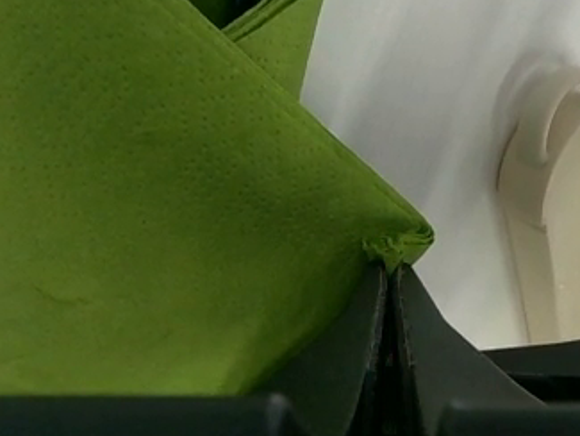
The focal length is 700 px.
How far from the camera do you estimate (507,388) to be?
84 mm

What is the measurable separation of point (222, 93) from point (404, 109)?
0.07 meters

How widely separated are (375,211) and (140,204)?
0.149 feet

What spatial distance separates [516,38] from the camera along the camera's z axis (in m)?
0.20

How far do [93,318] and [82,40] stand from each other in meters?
0.06

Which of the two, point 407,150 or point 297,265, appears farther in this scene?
point 407,150

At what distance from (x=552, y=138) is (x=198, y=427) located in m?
0.19

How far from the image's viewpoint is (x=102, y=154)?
13.1 cm

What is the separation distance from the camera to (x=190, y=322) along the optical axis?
154mm

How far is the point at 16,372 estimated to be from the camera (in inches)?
6.08

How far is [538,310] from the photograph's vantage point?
256 millimetres

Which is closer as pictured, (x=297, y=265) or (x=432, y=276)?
(x=297, y=265)

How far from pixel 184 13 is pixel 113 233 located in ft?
0.15

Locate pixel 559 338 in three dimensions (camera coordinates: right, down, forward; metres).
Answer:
(0.104, 0.047, 0.261)

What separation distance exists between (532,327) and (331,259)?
15.6cm

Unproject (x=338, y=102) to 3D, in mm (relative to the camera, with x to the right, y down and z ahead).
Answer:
(12, -29, 174)

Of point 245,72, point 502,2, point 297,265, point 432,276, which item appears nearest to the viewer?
point 245,72

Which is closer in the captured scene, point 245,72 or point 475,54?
point 245,72

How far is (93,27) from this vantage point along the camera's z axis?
118 millimetres

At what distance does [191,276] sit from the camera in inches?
5.82

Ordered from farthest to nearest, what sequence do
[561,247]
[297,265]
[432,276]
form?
[561,247], [432,276], [297,265]

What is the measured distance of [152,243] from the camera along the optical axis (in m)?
0.14

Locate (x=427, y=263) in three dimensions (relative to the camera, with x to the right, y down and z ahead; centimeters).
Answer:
(4.5, 1.5, 22.4)
